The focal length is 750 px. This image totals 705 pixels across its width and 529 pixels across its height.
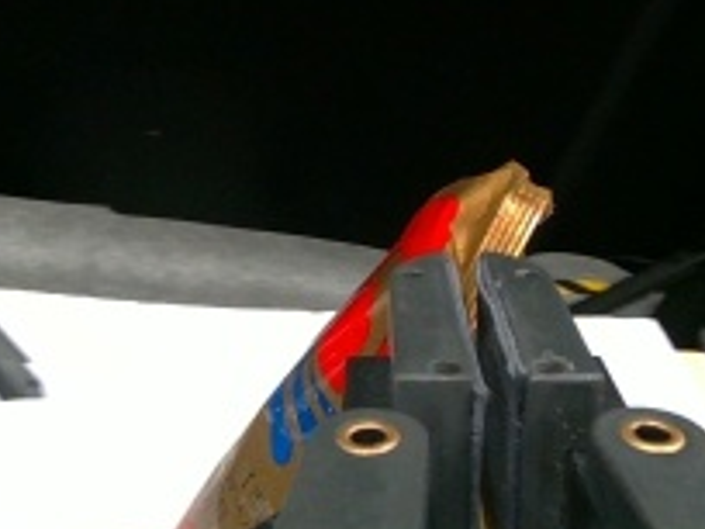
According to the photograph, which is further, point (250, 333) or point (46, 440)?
point (250, 333)

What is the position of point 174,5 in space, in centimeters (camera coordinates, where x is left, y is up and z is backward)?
(24.8, 36.6, -107.4)

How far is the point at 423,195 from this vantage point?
134.3cm

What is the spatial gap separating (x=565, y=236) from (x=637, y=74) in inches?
13.91

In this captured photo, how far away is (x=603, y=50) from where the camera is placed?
117.1 cm

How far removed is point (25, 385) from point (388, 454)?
233 mm

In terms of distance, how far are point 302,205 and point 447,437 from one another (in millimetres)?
1271

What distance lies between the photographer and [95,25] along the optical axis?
108.4 centimetres

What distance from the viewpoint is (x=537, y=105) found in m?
1.23

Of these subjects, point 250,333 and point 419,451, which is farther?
point 250,333

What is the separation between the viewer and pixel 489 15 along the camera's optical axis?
111.9 cm

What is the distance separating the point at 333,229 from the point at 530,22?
50.1 centimetres

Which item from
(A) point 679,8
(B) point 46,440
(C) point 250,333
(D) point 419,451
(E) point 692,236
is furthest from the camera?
(E) point 692,236

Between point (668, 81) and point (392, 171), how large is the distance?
1.596ft

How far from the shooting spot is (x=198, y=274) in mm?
1302

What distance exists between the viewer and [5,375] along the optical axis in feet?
0.87

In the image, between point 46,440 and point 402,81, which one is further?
point 402,81

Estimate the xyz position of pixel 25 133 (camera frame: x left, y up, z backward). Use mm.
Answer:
(504, 204, -1196)

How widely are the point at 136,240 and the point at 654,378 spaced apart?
3.409 feet

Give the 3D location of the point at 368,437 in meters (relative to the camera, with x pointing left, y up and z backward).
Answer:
(-0.002, -0.016, -0.070)

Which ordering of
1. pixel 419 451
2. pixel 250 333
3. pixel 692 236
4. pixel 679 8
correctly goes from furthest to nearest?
pixel 692 236
pixel 679 8
pixel 250 333
pixel 419 451

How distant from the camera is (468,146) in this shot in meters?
1.28

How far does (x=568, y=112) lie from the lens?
4.091 feet
